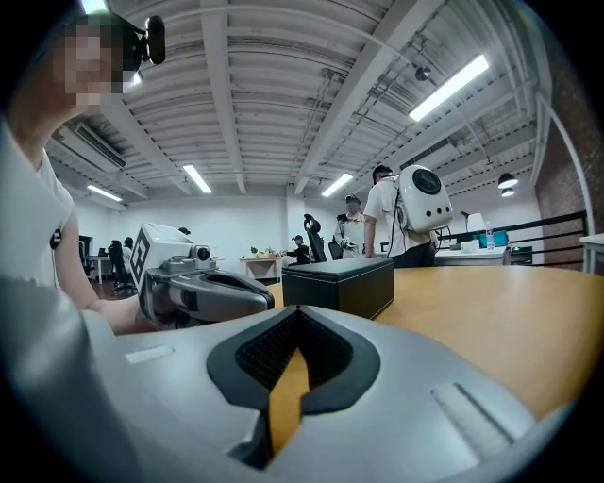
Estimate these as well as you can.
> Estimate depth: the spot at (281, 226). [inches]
156.5 in.
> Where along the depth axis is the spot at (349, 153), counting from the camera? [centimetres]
253.6 cm.
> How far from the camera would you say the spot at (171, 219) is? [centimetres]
319.7 cm.
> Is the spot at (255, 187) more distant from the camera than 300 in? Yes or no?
No.
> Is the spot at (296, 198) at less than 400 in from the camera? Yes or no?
Yes.
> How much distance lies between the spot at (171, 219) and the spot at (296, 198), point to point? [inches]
145.5 in.
